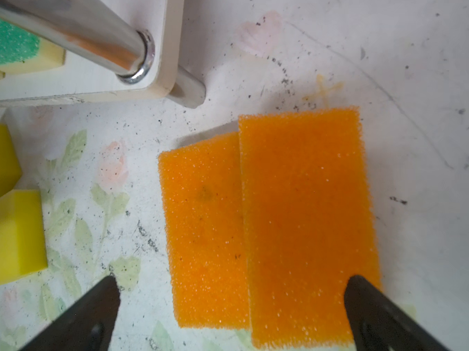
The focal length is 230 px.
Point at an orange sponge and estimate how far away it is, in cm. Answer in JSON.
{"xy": [306, 196], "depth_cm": 12.5}
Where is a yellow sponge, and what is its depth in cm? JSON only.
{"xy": [13, 231], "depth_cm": 24.4}
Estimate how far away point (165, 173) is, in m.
0.17
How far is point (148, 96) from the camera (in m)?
0.14
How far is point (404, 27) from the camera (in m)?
0.14
